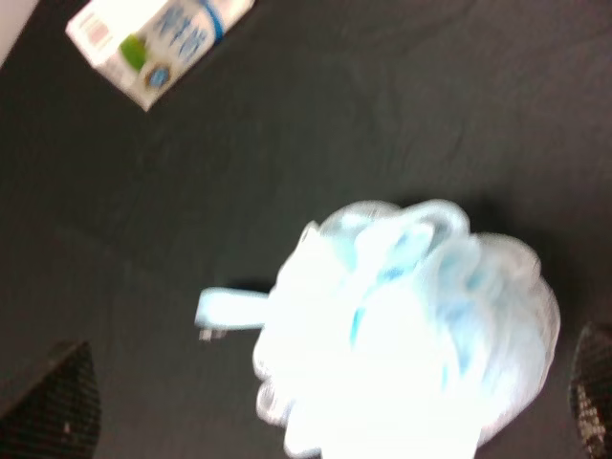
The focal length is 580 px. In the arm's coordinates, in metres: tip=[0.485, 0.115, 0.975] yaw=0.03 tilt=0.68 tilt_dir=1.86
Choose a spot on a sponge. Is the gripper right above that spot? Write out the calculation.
Sponge: pixel (412, 325)
Spot straight below the gripper: (380, 376)
Offset right in the image ≈ 0.016 m
Offset up in the image ≈ 0.021 m
Image right, in the arm's axes = (cos(yaw), sin(yaw)) = (cos(0.03), sin(0.03)) = (1.000, 0.030)
Image up, in the arm's axes = (-sin(yaw), cos(yaw)) = (-0.030, 1.000)
Move = offset right × image right + offset up × image up = 0.016 × (1.000, 0.030) + 0.021 × (-0.030, 1.000) = (0.015, 0.021) m
Target = tip + move = (0.485, 0.115) + (0.015, 0.021) = (0.500, 0.136) m
Distance to move = √(0.015² + 0.021²) = 0.026 m
Lined up (within 0.02 m)? 0.026 ≥ 0.02, so no
